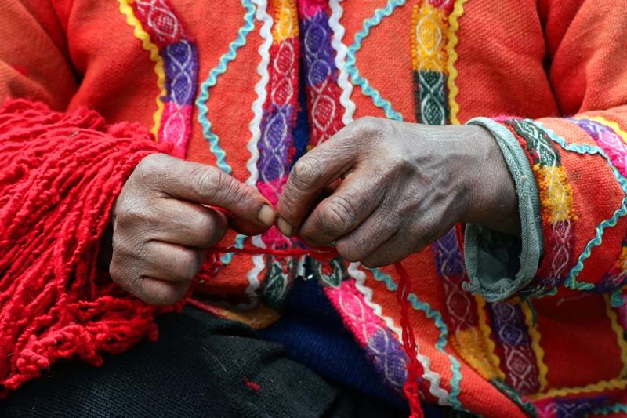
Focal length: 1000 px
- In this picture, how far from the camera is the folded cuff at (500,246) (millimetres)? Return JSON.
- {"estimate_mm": 687}
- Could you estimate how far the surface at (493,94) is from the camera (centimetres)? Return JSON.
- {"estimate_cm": 73}
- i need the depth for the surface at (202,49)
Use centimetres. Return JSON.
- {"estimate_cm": 74}
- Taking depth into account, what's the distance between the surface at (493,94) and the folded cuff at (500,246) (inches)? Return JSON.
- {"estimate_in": 5}
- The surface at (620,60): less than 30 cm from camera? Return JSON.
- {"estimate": false}
